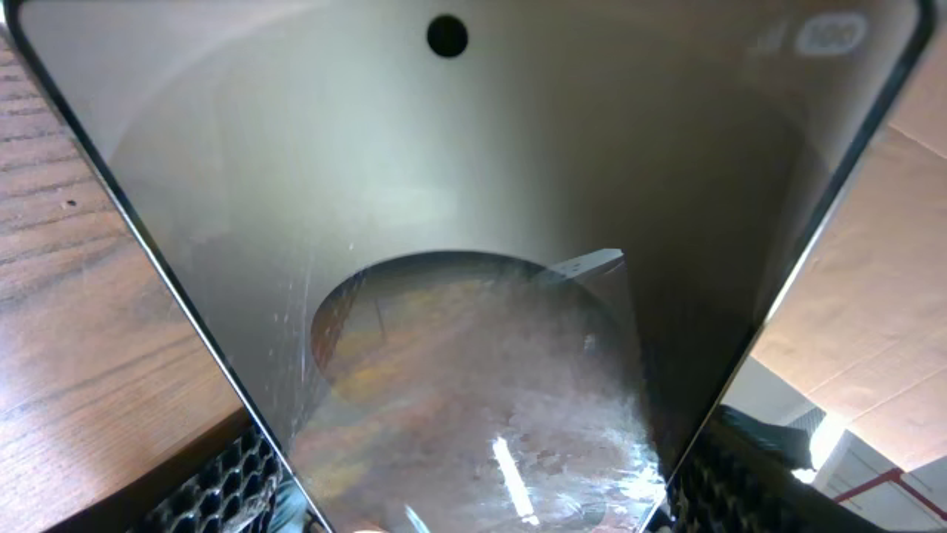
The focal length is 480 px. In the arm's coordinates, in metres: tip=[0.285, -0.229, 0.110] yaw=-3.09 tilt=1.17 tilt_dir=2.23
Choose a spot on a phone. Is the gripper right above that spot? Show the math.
Phone: at (475, 202)
Going straight down, the gripper lands at: (71, 113)
Offset right in the picture ≈ 0.026 m
Offset up in the picture ≈ 0.042 m (measured parallel to the ground, though from here the point appears below the landing spot)
Picture right, in the arm's axes = (cos(yaw), sin(yaw)) = (cos(-3.09), sin(-3.09)) = (-0.999, -0.052)
Picture up, in the arm's axes = (-sin(yaw), cos(yaw)) = (0.052, -0.999)
Move = offset right × picture right + offset up × picture up = 0.026 × (-0.999, -0.052) + 0.042 × (0.052, -0.999) = (-0.024, -0.043) m
Target = tip + move = (0.285, -0.229) + (-0.024, -0.043) = (0.261, -0.272) m
Distance to move = √((-0.024)² + (-0.043)²) = 0.049 m
Lined up (within 0.02 m)? 0.049 ≥ 0.02, so no
